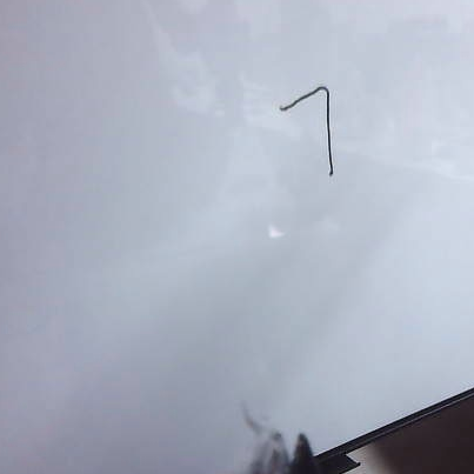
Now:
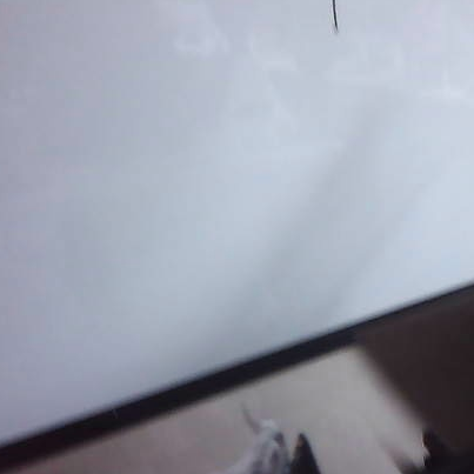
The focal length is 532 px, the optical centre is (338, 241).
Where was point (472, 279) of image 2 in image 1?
[464, 386]
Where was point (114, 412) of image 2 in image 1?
out of view
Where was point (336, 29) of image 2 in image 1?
[332, 170]
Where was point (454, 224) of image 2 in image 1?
[446, 335]
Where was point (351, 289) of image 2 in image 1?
[344, 406]
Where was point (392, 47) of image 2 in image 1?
[385, 181]
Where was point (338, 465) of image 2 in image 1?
out of view
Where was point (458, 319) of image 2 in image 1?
hidden
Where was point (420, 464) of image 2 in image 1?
out of view
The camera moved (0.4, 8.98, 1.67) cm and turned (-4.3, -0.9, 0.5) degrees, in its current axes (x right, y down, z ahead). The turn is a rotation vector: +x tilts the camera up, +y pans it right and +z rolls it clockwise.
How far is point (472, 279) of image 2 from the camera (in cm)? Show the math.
Same point in image 1: (464, 386)
Lens distortion: small
Corrected for the turn = (464, 386) rotated by (4.3, 0.9, -0.5) degrees = (472, 343)
Parallax in y = 343 - 279 = 64 px
Pixels from centre = 343 - 241 = 102 px
Depth = (focal length * move down - pixels from centre * move ahead) / parallax = (532 * 8.98 - 102 * 1.67) / 64 = (4777.36 - 170.34) / 64 = 4607.02 / 64 = 72.0 cm
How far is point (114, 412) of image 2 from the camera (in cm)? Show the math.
Same point in image 1: out of view, so can't triangulate
Depth ≈ 52.4 cm
